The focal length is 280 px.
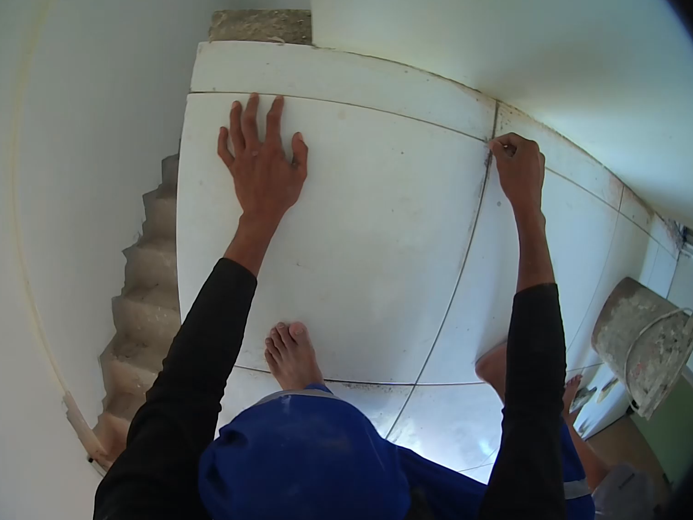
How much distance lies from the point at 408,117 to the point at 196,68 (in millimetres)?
341

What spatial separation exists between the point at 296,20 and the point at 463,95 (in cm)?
29.9

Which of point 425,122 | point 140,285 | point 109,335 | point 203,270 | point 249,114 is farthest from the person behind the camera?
point 140,285

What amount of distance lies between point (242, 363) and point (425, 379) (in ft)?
1.267

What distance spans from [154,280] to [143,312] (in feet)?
0.654

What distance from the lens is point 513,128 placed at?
15.38 inches

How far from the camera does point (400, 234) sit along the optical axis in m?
0.442

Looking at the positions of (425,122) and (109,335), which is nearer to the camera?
(425,122)

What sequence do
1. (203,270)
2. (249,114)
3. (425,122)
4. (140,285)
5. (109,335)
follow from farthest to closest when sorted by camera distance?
1. (140,285)
2. (109,335)
3. (203,270)
4. (425,122)
5. (249,114)

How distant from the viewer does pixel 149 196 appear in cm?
135.8

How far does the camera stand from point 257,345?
49.5 centimetres

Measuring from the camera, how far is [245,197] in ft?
1.211

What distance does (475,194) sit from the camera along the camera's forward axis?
427mm

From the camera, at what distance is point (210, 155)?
370mm

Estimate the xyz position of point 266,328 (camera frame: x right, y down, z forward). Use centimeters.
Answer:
(-14.3, 12.5, 48.4)

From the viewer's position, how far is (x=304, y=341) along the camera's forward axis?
47.6 cm

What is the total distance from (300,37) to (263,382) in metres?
0.642

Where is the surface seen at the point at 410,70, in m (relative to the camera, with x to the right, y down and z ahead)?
(0.105, -0.285, 0.350)

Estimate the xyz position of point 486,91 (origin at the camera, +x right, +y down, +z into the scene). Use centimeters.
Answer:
(24.1, -27.2, 36.4)

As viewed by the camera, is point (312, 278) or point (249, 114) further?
point (312, 278)

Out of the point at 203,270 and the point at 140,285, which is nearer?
the point at 203,270

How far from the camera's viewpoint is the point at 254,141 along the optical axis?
341 mm

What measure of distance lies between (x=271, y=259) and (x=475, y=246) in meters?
0.350
